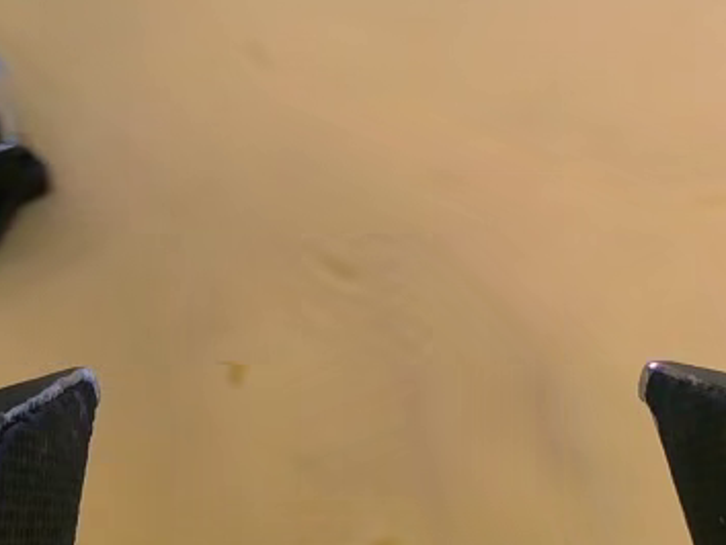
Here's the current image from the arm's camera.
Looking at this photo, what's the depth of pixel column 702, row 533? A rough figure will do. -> 4in
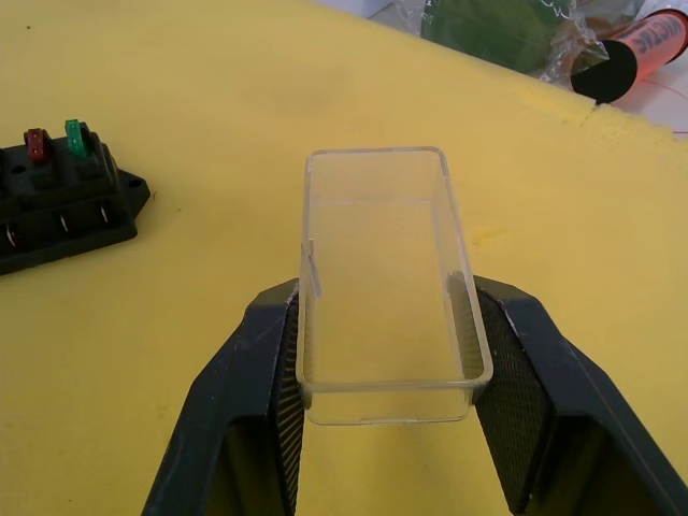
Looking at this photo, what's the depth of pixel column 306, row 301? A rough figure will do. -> 3in
